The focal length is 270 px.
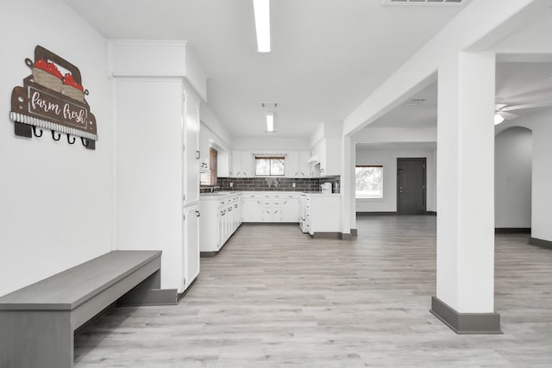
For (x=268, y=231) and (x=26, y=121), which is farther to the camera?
(x=268, y=231)

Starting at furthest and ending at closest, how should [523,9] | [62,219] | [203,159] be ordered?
[203,159], [62,219], [523,9]

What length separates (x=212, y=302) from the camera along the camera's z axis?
280 centimetres

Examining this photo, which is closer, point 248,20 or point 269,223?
point 248,20

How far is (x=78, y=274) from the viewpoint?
2.07 metres

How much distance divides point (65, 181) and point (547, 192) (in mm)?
7809

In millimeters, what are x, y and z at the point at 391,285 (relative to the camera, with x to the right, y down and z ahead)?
(1383, 1223, 3297)

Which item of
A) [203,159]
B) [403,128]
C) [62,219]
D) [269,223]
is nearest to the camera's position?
[62,219]

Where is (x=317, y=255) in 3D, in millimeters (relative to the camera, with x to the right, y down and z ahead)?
(721, 1234, 4730)

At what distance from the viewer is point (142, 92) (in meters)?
2.80

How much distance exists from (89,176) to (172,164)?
2.35 feet

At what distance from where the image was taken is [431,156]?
10875mm

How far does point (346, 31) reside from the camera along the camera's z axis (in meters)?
2.51

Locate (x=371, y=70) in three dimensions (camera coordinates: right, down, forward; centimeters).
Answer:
(117, -140, 337)

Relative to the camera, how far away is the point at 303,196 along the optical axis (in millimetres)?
7324

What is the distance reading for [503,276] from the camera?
12.0 ft

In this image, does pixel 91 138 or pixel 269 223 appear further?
pixel 269 223

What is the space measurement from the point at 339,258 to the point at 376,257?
67 centimetres

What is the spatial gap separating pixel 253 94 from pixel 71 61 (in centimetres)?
250

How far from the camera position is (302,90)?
13.6ft

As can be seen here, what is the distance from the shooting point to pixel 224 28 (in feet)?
8.13

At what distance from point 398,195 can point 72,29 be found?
11056 mm

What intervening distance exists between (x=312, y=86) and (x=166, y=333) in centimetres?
345
